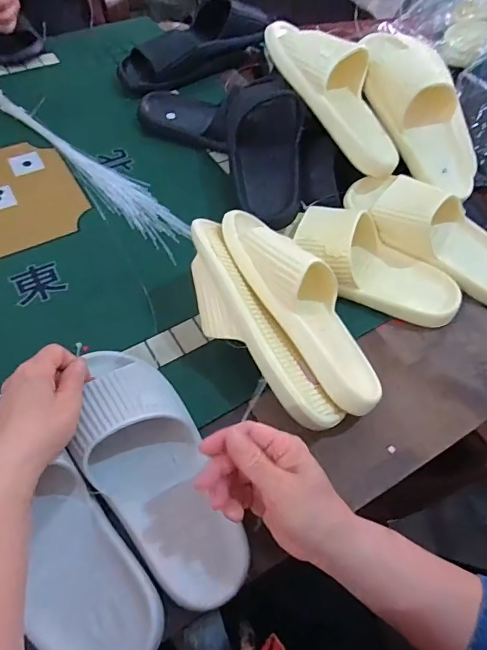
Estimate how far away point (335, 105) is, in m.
0.53
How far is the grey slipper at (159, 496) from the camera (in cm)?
38.3
